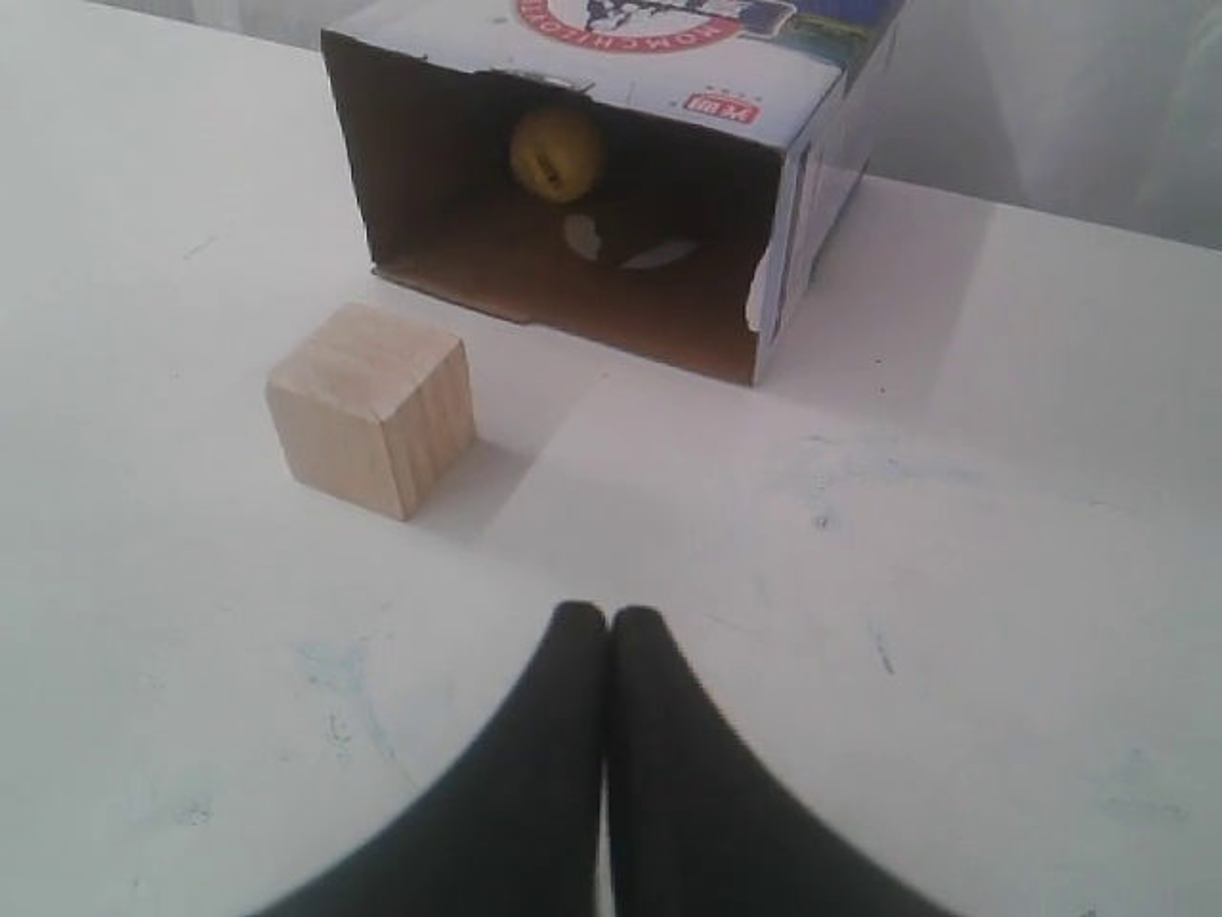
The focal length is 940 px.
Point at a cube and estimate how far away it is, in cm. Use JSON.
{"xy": [371, 400], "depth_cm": 38.3}
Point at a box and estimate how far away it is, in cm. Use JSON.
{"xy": [736, 109], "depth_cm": 41.2}
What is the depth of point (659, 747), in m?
0.08
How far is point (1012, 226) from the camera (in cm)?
58.8
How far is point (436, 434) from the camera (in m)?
0.42
